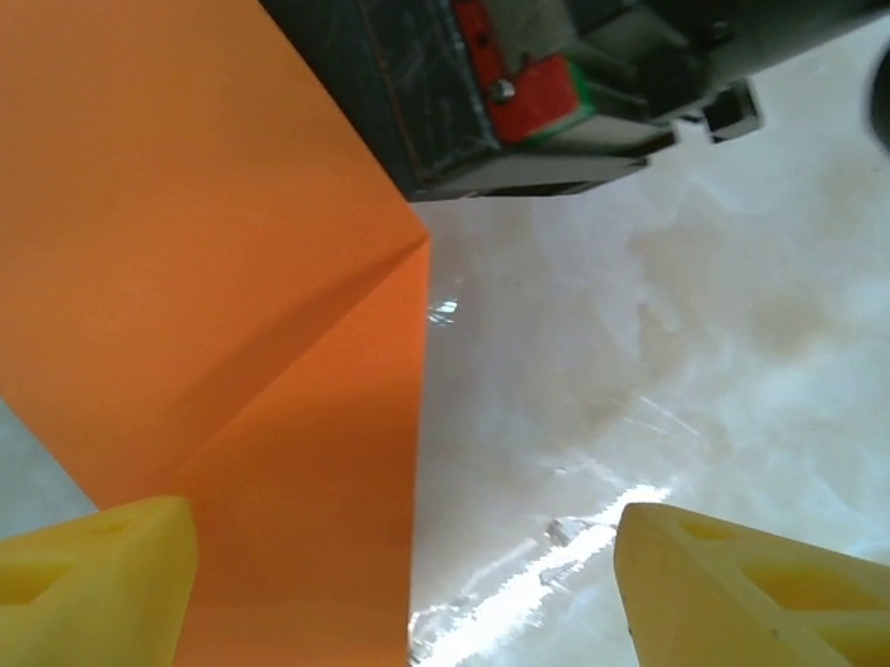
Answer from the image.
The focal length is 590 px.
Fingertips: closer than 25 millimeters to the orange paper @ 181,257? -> Nope.
